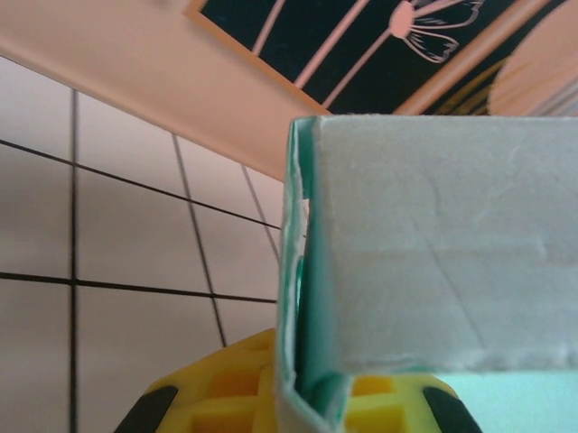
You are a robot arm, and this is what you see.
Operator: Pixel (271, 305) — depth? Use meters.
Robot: 0.32 meters or so.
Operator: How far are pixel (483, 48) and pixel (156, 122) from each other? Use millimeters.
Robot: I get 447 millimeters.
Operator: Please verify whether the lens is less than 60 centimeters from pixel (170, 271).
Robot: Yes.
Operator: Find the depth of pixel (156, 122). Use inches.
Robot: It's 15 inches away.
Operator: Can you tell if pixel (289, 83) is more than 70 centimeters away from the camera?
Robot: No.
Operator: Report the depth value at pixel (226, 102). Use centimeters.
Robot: 42 centimeters.
